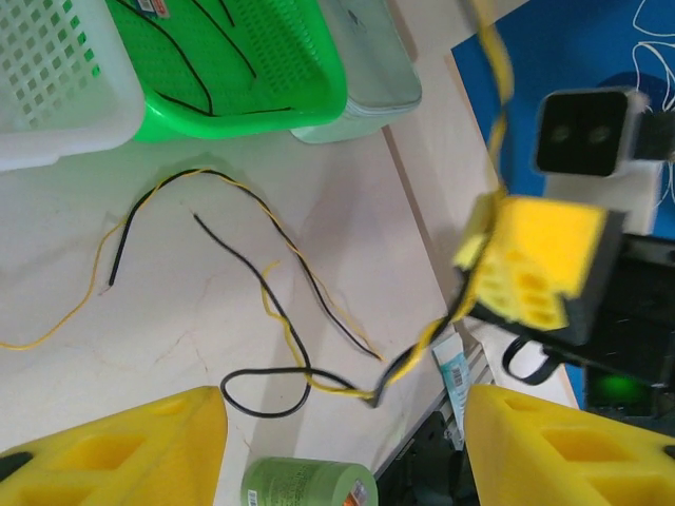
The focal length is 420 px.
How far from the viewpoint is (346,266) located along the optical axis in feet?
1.72

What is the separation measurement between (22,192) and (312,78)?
29.7 cm

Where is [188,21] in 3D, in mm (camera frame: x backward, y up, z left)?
(-426, 240, 156)

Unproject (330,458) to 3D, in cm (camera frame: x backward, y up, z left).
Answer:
(-42.2, -21.0, 0.8)

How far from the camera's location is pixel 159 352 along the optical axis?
1.057 ft

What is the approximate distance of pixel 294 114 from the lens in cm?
37.0

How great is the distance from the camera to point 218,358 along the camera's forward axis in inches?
14.11

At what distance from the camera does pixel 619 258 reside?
0.626 feet

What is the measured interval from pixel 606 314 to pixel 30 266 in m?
0.34

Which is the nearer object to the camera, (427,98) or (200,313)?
(200,313)

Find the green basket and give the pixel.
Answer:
(253, 105)

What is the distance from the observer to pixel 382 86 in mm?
530

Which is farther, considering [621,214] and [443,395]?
[443,395]

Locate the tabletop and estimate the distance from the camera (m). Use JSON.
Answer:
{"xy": [190, 316], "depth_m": 0.350}

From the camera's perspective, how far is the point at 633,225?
0.20 metres

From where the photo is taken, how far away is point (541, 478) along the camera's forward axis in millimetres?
60

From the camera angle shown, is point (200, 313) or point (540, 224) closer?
point (540, 224)

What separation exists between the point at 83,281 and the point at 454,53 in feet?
2.08

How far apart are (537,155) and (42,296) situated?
1.047 feet
